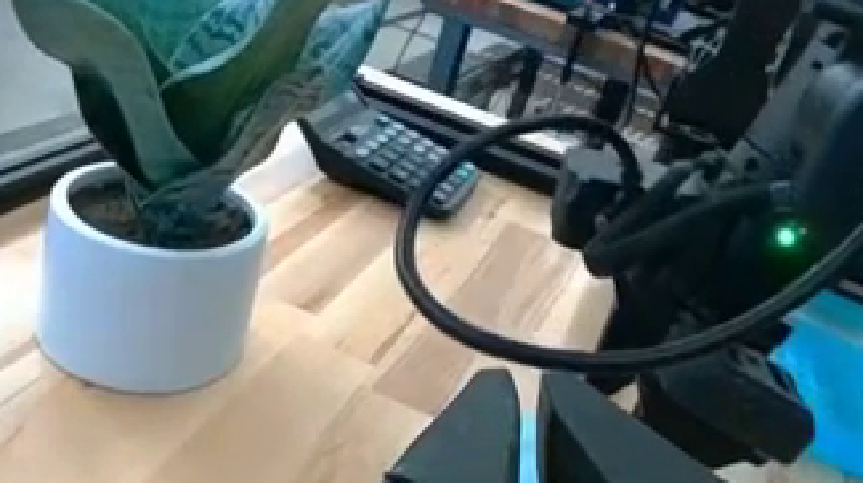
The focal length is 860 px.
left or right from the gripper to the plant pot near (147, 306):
Left
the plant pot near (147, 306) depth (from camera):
373 millimetres
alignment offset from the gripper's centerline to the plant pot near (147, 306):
Left by 148 millimetres, then down by 89 millimetres
